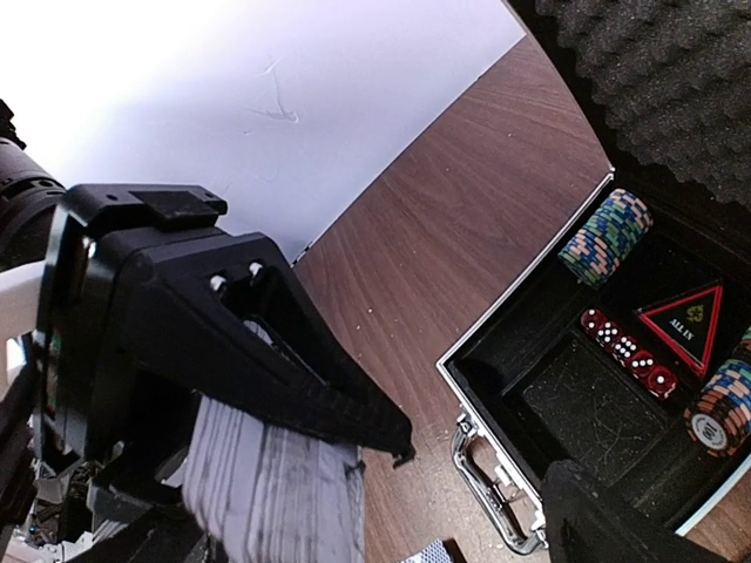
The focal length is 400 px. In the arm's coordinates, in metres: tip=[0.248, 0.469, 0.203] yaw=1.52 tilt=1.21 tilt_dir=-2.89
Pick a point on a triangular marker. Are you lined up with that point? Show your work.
Triangular marker: at (687, 318)
Where the gripper would land if lowered straight down: (387, 492)
Offset right in the image ≈ 0.109 m
Offset up in the image ≈ 0.093 m
Image right, in the arm's axes = (cos(yaw), sin(yaw)) = (cos(1.52), sin(1.52)) = (0.051, 0.999)
Image up, in the arm's axes = (-sin(yaw), cos(yaw)) = (-0.999, 0.051)
Move = offset right · image right + offset up · image up = 0.109 · (0.051, 0.999) + 0.093 · (-0.999, 0.051) = (-0.087, 0.114) m
Goal = tip + move = (0.248, 0.469) + (-0.087, 0.114) = (0.161, 0.583) m
Distance to move = √((-0.087)² + 0.114²) = 0.143 m
Lined up (within 0.02 m)? 0.143 ≥ 0.02, so no
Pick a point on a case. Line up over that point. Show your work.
Case: at (469, 388)
Where the gripper would land if lowered straight down: (387, 492)
Offset right in the image ≈ -0.046 m (as if seen from straight overhead; perspective puts the point's pixel right of the landing spot)
Offset up in the image ≈ 0.095 m
Image right, in the arm's axes = (cos(yaw), sin(yaw)) = (cos(1.52), sin(1.52)) = (0.051, 0.999)
Image up, in the arm's axes = (-sin(yaw), cos(yaw)) = (-0.999, 0.051)
Move = offset right · image right + offset up · image up = -0.046 · (0.051, 0.999) + 0.095 · (-0.999, 0.051) = (-0.097, -0.041) m
Goal = tip + move = (0.248, 0.469) + (-0.097, -0.041) = (0.151, 0.428) m
Distance to move = √((-0.097)² + (-0.041)²) = 0.105 m
Lined up to begin with (within 0.02 m)? 0.105 ≥ 0.02, so no
